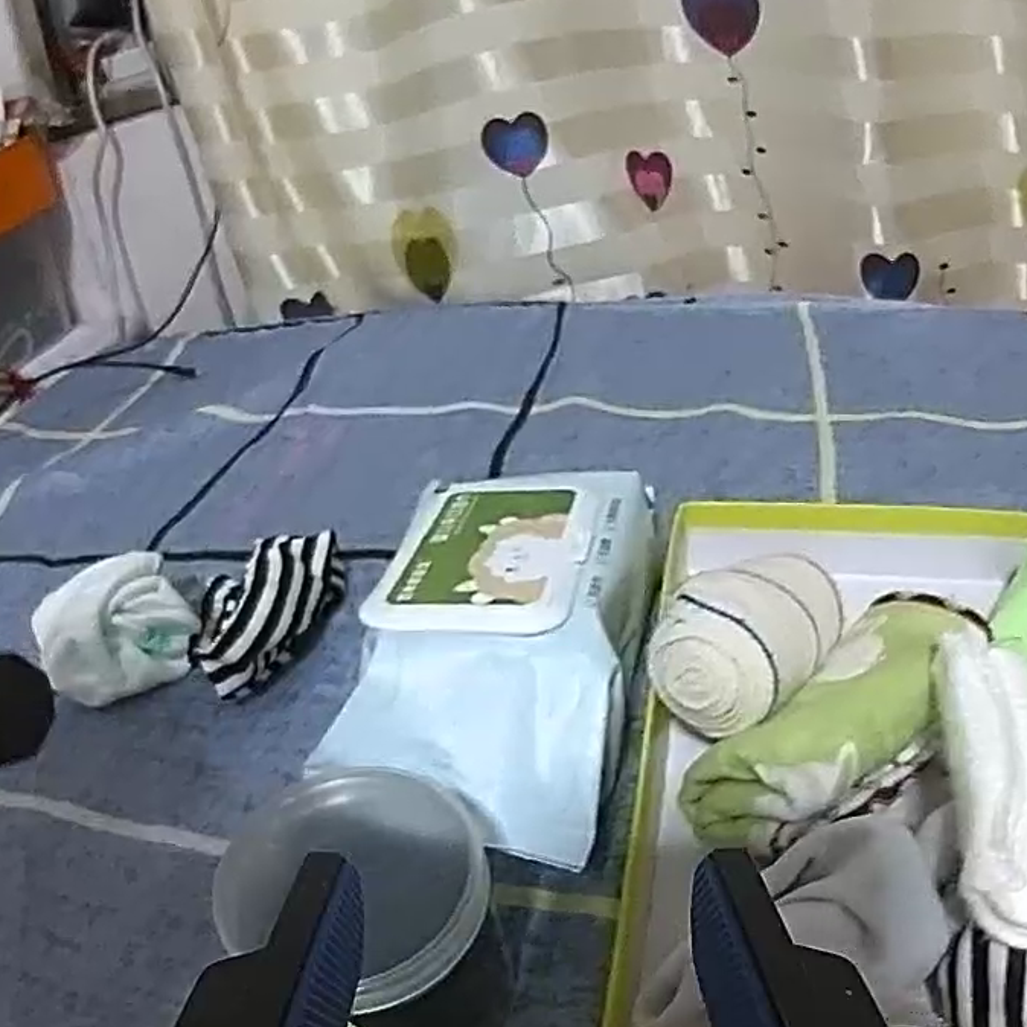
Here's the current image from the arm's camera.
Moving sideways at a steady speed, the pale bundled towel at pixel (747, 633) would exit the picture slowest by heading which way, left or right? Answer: left
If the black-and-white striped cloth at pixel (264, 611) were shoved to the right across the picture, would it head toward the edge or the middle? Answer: the middle
